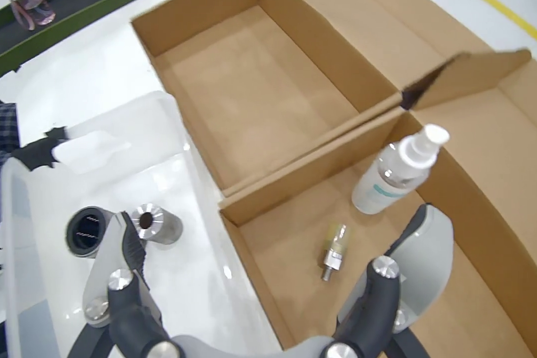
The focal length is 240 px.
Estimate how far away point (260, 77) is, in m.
0.351
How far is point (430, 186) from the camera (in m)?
0.247
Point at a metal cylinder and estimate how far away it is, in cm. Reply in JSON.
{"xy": [155, 227], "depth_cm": 24.8}
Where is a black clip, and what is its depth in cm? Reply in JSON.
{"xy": [44, 153], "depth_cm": 25.0}
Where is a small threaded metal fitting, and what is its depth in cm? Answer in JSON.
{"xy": [334, 252], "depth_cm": 24.4}
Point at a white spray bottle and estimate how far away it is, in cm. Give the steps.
Position in the image: (393, 177)
Edges: (381, 150), (418, 187)
Span in pixels = √((418 - 381)² + (187 - 150)²) = 52 px
Real span ≈ 4.0 cm
Depth = focal length × real span / span in pixels = 240 × 4.0 / 52 = 18.5 cm
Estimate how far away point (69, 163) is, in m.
0.277
